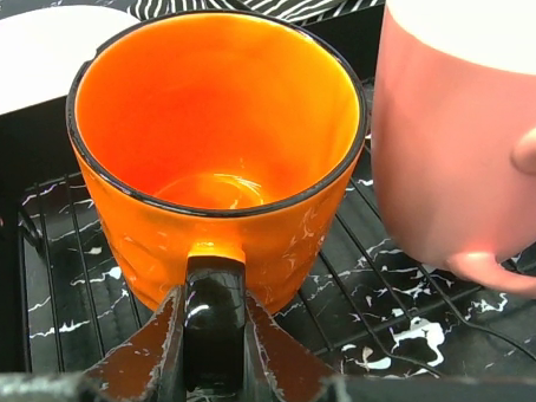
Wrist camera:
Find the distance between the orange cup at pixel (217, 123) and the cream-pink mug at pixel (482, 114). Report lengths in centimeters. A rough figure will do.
About 9 centimeters
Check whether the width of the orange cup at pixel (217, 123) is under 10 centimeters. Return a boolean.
True
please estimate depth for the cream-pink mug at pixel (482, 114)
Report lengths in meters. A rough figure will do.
About 0.12 meters
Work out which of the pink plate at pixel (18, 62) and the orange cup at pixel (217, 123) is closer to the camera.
The orange cup
